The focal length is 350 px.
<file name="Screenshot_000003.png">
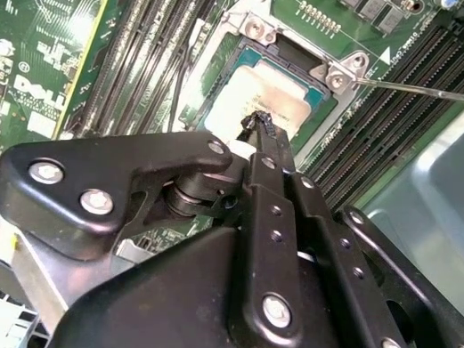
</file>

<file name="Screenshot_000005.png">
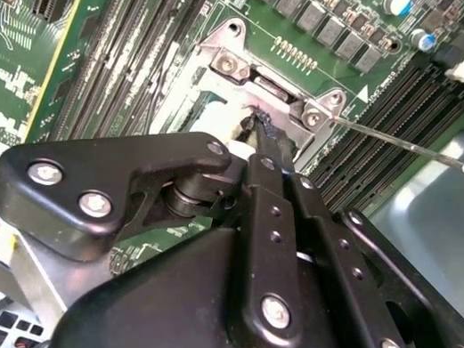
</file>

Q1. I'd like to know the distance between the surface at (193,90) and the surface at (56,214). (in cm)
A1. 10.4

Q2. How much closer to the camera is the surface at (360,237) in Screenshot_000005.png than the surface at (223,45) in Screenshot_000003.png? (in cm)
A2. 4.8

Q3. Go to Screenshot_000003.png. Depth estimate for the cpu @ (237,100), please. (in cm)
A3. 17.2

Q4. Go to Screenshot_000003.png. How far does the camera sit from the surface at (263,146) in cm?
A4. 14.4

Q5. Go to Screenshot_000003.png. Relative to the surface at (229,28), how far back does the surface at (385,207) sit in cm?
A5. 4.2

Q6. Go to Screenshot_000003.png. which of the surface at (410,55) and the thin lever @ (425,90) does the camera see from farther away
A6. surface at (410,55)

